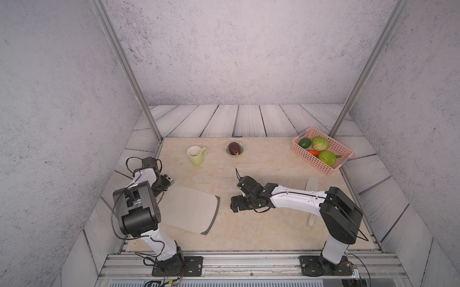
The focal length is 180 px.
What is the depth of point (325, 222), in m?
0.476
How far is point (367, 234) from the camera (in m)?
0.831
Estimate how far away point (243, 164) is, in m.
1.098
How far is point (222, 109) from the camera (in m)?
1.105
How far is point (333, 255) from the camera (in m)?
0.601
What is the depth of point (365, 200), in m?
0.956
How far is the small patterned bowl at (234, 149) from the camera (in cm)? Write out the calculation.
Endpoints: (225, 149), (244, 149)
Real span ≈ 11.6 cm
Span in pixels = 244 - 225 = 19 px
Distance = focal length * real span / span in pixels = 180 * 11.6 / 19 = 109.9 cm
